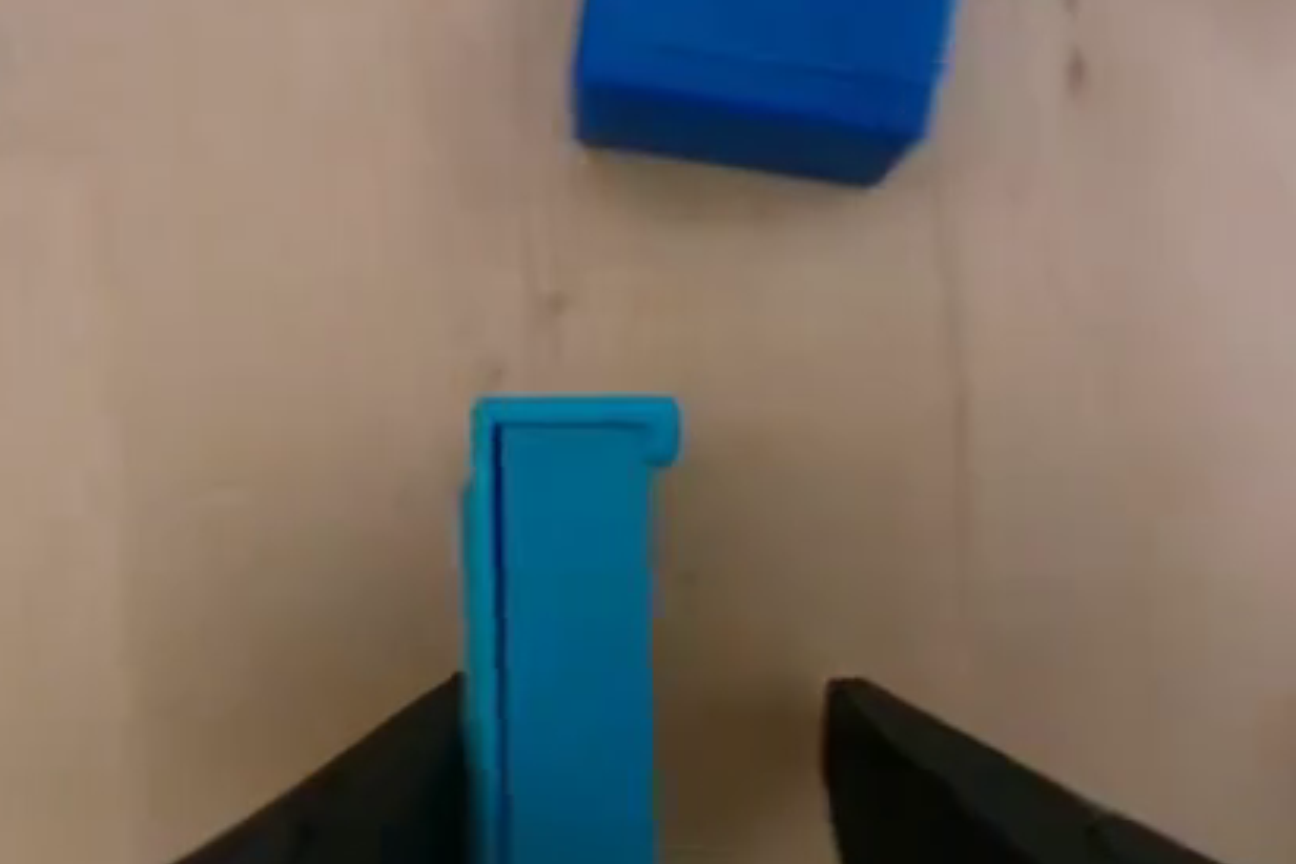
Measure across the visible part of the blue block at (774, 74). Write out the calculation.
Physical size ≈ 3.4 cm
Edges: (572, 74), (941, 74)
Size in the image = 941 − 572 = 369 px
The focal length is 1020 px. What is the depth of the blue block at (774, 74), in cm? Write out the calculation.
Distance from the camera = focal length × physical size ÷ size in the image = 1020 × 3.4 ÷ 369 = 9.4 cm
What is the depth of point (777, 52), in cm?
9.4
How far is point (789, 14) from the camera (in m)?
0.094
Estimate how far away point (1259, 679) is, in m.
0.112
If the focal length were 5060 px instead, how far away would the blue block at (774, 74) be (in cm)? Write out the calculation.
Distance from the camera = focal length × physical size ÷ size in the image = 5060 × 3.4 ÷ 369 = 46.6 cm
